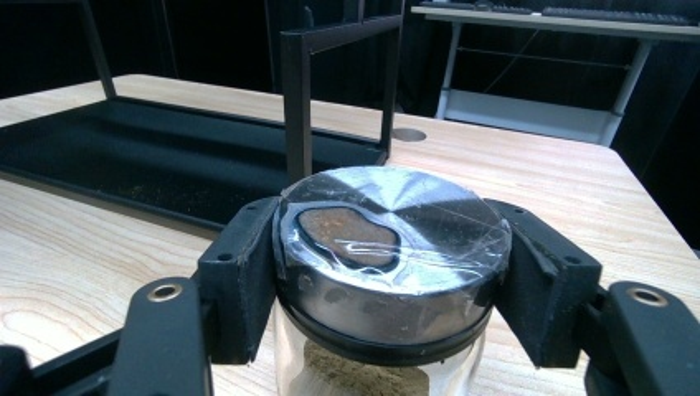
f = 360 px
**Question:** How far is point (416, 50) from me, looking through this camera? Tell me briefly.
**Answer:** 5 ft from the camera.

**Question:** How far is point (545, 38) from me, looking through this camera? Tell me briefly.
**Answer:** 4 ft from the camera.

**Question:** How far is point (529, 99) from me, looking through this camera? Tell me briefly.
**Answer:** 5 ft from the camera.

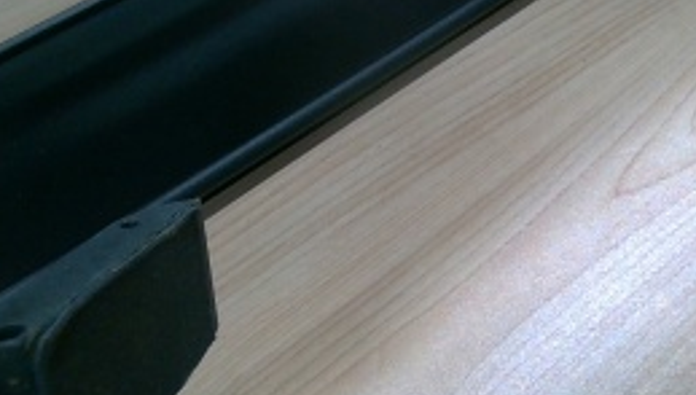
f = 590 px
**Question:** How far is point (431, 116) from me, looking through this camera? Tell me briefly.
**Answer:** 1 ft from the camera.

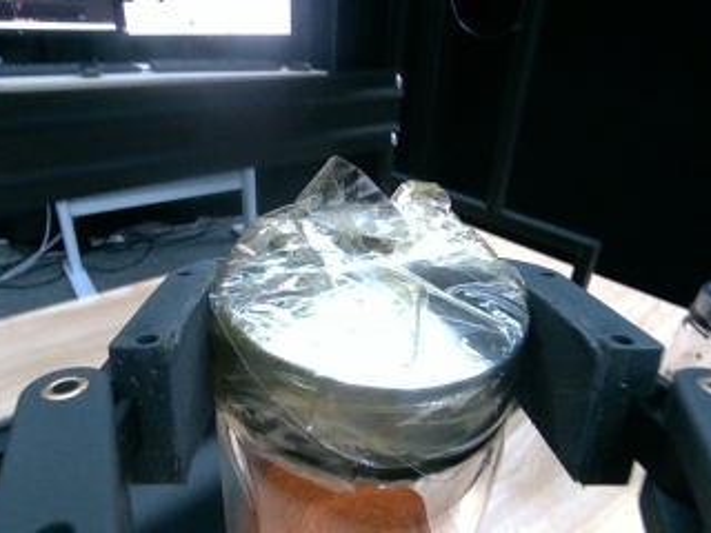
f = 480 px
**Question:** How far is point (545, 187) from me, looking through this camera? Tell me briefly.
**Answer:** 5 ft from the camera.

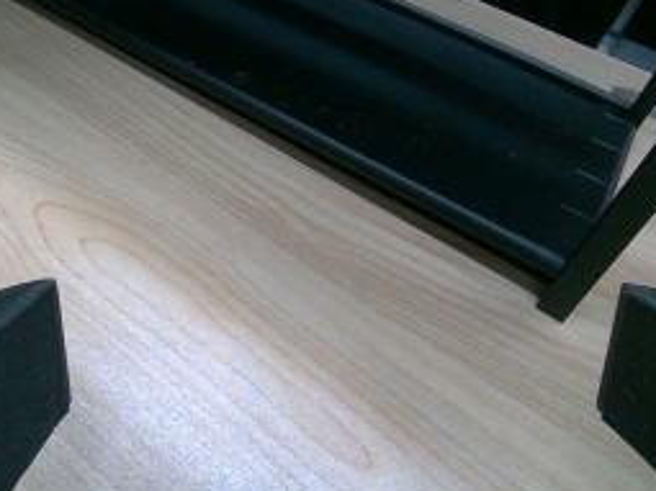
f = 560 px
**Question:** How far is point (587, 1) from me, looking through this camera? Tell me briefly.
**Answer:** 5 ft from the camera.

